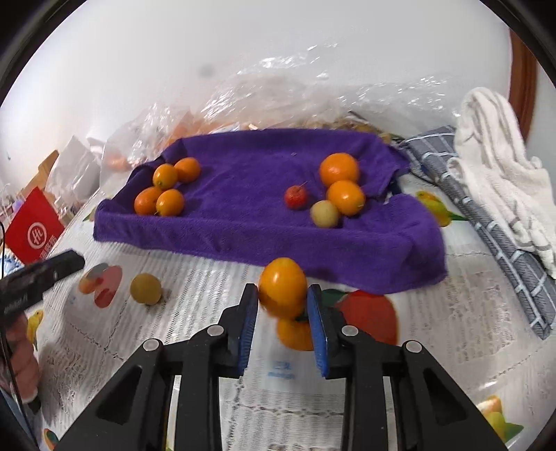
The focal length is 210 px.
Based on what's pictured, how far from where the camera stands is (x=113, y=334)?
0.419 feet

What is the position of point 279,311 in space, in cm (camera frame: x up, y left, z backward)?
(-4.3, 0.2, -11.8)

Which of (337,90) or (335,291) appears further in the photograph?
(337,90)

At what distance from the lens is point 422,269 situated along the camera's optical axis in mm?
133

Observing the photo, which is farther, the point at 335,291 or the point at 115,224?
the point at 115,224

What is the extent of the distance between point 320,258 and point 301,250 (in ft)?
0.047

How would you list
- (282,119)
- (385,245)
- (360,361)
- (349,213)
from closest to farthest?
(360,361), (385,245), (349,213), (282,119)

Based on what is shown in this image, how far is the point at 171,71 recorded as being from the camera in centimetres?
31.3

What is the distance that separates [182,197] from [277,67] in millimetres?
264

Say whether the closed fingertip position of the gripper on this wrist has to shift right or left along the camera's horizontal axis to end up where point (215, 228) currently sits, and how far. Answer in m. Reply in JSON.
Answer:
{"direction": "left", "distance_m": 0.051}

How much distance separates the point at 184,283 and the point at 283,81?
1.118 feet

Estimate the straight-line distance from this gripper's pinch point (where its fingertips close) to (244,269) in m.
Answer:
0.051

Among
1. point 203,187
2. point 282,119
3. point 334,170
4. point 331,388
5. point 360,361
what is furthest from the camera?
point 282,119

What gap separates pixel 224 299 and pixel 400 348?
4.83 inches

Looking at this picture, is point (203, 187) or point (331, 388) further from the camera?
point (203, 187)

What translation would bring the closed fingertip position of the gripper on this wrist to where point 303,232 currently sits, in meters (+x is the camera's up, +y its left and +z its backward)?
(0.038, -0.012, -0.011)

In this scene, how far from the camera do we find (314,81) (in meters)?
0.276

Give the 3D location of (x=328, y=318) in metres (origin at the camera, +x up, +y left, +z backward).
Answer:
(-0.036, -0.020, -0.087)

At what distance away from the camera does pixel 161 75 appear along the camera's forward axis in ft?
1.043

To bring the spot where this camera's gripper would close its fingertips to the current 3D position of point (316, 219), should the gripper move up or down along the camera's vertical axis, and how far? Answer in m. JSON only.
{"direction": "up", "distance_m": 0.050}

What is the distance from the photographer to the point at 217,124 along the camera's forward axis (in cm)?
32.4

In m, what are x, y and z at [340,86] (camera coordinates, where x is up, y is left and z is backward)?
(0.226, -0.088, -0.259)

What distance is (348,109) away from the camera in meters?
0.245

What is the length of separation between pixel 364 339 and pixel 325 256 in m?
0.078

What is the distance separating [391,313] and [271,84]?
37.3 cm

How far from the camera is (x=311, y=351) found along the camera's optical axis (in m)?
0.119

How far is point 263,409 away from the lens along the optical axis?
95mm
